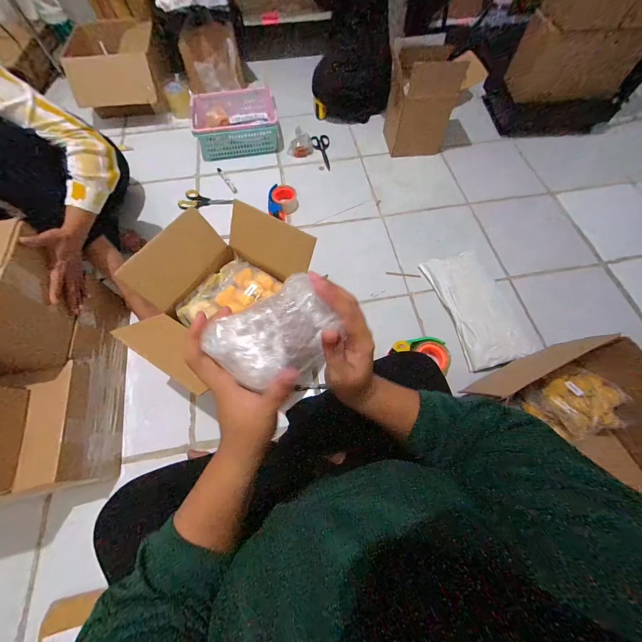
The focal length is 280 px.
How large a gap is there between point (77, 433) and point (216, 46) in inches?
54.98

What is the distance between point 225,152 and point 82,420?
0.99 meters

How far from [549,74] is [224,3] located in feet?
3.94

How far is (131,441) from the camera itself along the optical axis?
2.170ft

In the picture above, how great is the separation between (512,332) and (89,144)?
1.10m

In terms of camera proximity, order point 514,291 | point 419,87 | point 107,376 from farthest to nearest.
1. point 419,87
2. point 514,291
3. point 107,376

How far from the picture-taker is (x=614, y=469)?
629 mm

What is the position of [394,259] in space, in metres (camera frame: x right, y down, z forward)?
(0.221, -0.183, 0.832)

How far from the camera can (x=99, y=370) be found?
0.62m

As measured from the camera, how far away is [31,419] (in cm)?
51.6

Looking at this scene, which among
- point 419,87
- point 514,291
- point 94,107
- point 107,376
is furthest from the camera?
point 94,107

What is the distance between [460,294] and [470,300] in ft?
0.10

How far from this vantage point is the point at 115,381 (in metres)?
0.67

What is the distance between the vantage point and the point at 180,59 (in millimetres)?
1073

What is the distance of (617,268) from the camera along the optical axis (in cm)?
104.9

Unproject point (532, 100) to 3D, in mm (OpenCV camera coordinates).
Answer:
(838, -873, 1104)

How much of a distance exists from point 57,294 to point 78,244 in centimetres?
12.3

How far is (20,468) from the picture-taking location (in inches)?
19.34

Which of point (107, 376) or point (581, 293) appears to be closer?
point (107, 376)

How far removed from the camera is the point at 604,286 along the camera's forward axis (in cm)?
86.8

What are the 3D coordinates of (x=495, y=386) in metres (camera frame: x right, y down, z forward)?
(0.359, 0.135, 0.573)

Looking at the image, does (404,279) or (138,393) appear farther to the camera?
(404,279)

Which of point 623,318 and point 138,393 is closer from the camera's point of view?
point 138,393
